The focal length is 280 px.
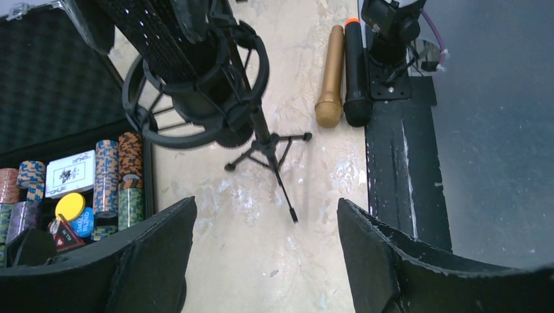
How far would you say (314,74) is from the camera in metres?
0.558

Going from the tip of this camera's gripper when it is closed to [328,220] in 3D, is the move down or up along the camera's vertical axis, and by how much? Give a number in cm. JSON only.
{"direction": "down", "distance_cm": 7.1}

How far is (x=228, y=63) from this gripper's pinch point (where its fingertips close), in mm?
85

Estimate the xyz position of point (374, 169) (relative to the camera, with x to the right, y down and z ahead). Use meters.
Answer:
(0.152, 0.017, 0.460)

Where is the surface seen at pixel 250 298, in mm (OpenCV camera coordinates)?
(-45, 204, 407)

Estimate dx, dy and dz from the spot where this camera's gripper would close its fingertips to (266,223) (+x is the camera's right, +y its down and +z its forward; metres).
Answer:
(-0.015, 0.079, 0.301)

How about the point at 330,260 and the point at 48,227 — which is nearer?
the point at 330,260

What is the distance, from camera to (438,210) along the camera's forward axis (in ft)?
1.366

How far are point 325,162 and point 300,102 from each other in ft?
0.435

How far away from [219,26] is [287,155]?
345mm

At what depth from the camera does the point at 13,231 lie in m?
0.449

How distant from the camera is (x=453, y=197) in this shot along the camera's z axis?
42.1cm

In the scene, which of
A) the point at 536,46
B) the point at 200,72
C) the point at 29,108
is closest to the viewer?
the point at 200,72

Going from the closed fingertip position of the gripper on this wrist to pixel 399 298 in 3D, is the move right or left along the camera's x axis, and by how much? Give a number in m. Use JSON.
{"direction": "right", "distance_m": 0.039}

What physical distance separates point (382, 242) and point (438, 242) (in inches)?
14.91

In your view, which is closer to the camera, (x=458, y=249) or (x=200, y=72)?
(x=200, y=72)

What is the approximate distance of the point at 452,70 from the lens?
1.679 ft

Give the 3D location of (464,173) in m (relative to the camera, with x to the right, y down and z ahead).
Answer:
(0.285, 0.022, 0.434)

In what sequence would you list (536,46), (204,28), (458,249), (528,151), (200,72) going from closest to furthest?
(204,28), (200,72), (458,249), (528,151), (536,46)

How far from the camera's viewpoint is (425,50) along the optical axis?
528 mm

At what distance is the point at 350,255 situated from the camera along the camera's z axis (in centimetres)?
12.1

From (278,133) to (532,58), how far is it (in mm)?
476

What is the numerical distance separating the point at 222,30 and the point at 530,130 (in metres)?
0.522

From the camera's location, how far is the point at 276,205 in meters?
0.459

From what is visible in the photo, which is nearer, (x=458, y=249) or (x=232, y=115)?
(x=232, y=115)

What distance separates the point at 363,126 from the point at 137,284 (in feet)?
1.517

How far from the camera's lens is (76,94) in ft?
1.549
